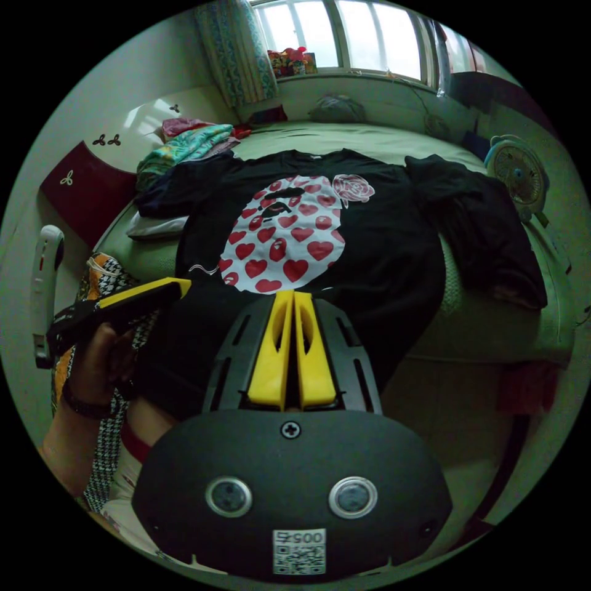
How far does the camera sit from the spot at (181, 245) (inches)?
14.0

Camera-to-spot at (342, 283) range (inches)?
9.3

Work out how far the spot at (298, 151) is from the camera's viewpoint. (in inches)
18.6

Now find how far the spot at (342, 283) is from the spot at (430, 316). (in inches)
5.7

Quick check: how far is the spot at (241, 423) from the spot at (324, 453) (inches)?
1.1

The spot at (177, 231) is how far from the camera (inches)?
14.3

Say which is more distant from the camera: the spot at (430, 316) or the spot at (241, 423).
spot at (430, 316)

